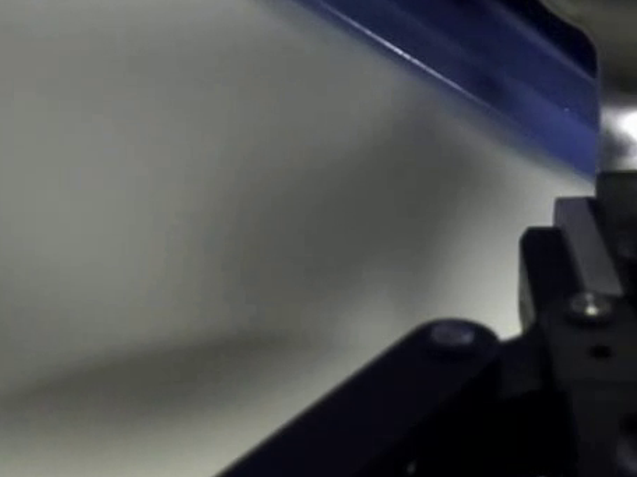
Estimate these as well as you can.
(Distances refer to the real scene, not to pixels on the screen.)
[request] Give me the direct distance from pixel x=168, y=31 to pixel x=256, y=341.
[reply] 10.5 cm
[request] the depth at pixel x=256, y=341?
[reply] 31.2 cm
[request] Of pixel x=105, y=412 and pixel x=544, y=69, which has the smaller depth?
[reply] Pixel x=544, y=69
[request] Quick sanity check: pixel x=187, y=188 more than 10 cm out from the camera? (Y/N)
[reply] Y
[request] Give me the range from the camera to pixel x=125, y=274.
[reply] 29.5 cm
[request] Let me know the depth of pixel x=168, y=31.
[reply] 25.7 cm
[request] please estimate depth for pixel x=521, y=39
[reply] 24.7 cm
